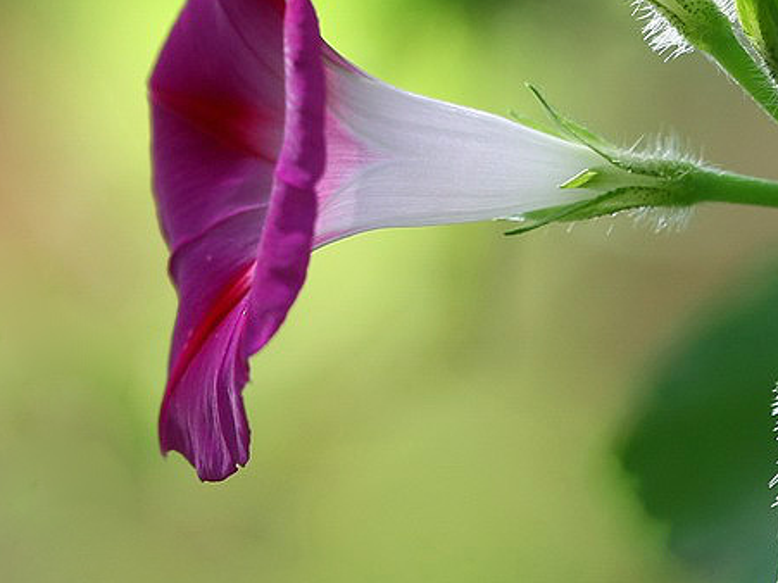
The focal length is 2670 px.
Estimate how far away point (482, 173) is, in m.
0.212
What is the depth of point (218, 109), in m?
0.231
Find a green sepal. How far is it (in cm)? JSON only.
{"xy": [596, 207], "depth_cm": 21.0}
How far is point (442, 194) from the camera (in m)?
0.211
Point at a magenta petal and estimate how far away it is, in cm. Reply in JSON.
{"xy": [238, 128], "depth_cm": 22.9}
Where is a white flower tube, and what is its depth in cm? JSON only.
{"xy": [430, 162], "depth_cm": 21.2}
